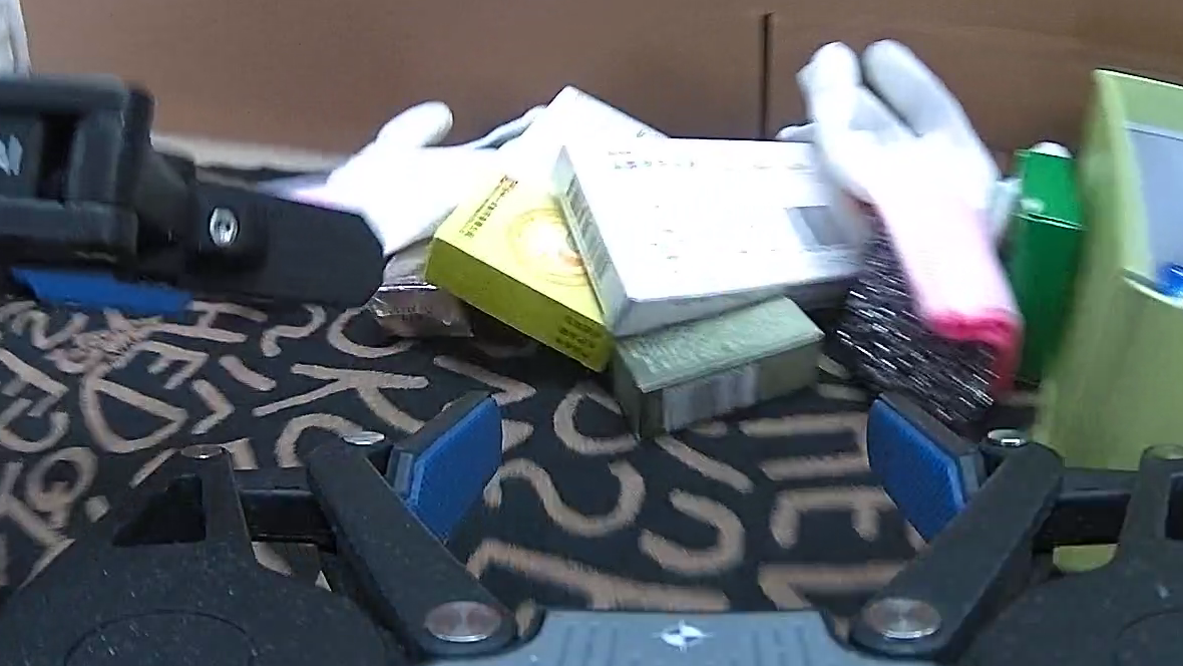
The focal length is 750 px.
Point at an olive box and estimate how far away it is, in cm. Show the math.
Location: (722, 362)
Opposite edges: (615, 395), (821, 339)
Apparent size = √((821 - 615)² + (395 - 339)²) = 213 px
Actual size ≈ 6.7 cm
Depth = focal length · actual size / apparent size = 750 · 6.7 / 213 = 23.6 cm
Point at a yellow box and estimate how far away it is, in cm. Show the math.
Location: (521, 277)
Opposite edges: (467, 303), (583, 262)
Apparent size = √((583 - 467)² + (303 - 262)²) = 123 px
Actual size ≈ 4.1 cm
Depth = focal length · actual size / apparent size = 750 · 4.1 / 123 = 25.0 cm
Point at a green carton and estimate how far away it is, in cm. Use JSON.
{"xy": [1048, 247], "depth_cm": 21.7}
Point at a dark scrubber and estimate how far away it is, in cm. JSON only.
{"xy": [912, 337], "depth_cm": 21.8}
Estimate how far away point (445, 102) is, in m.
0.39
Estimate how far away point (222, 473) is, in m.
0.08
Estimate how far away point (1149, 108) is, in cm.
24.6
